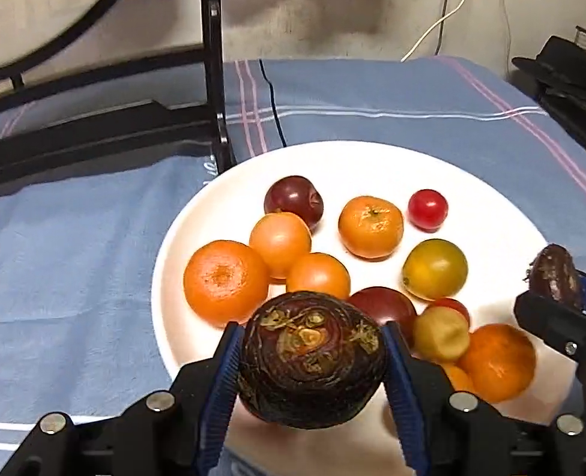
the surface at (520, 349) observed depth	154 millimeters.
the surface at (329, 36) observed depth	910 millimeters.
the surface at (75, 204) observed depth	279 millimeters.
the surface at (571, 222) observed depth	279 millimeters.
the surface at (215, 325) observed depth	189 millimeters.
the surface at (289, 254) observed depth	204 millimeters.
